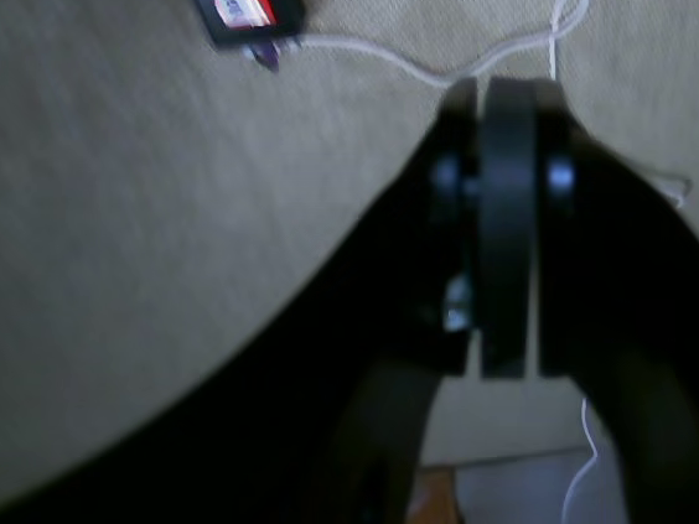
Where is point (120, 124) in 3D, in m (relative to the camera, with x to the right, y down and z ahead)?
(-0.104, -0.066, 0.352)

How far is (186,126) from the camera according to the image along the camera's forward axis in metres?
0.350

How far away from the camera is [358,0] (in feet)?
0.938

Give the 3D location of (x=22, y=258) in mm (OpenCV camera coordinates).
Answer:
(-167, -5, 415)

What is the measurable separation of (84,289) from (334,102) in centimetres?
19.0

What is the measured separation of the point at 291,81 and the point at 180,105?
0.054 meters

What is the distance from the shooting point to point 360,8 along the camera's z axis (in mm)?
288

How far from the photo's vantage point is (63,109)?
0.347m

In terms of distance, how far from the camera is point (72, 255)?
16.23 inches

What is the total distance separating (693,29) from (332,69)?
169mm

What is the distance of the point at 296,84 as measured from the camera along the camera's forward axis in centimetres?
32.8

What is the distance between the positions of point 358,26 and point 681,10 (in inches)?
5.70

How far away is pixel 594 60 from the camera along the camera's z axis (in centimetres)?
29.3

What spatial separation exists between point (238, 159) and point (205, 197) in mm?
32

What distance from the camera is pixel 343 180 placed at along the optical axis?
0.368 metres

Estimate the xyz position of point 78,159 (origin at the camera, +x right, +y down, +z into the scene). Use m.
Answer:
(-0.127, -0.052, 0.367)

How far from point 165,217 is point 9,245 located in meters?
0.082

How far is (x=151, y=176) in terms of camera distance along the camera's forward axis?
1.222ft
